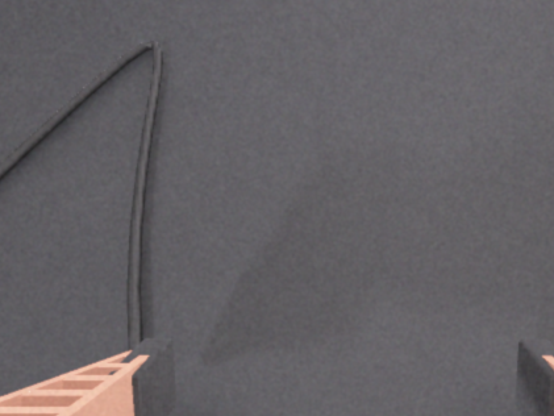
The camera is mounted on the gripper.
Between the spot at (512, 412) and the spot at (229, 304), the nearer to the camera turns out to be the spot at (512, 412).
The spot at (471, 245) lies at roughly 19.4 centimetres from the camera.
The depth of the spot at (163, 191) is 22.7 centimetres.
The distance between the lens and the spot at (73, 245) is 21.3 centimetres.
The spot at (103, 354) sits 18.1 centimetres from the camera.
